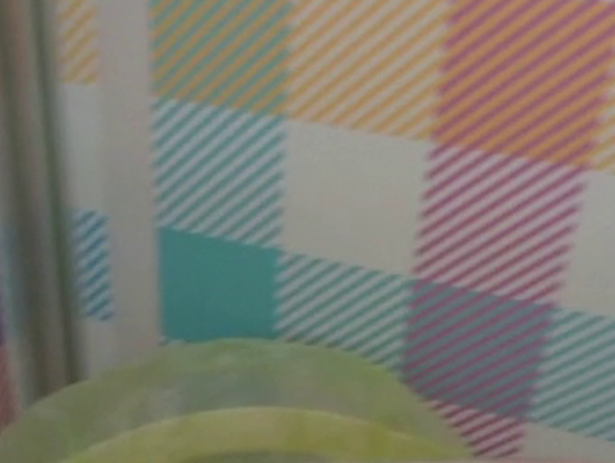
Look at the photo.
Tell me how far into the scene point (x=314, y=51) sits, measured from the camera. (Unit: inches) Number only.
15.9
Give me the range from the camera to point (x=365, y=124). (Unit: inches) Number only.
16.2
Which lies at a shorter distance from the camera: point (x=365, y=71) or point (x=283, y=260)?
point (x=365, y=71)
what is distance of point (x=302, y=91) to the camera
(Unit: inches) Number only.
16.4
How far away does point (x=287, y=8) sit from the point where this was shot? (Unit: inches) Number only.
15.7
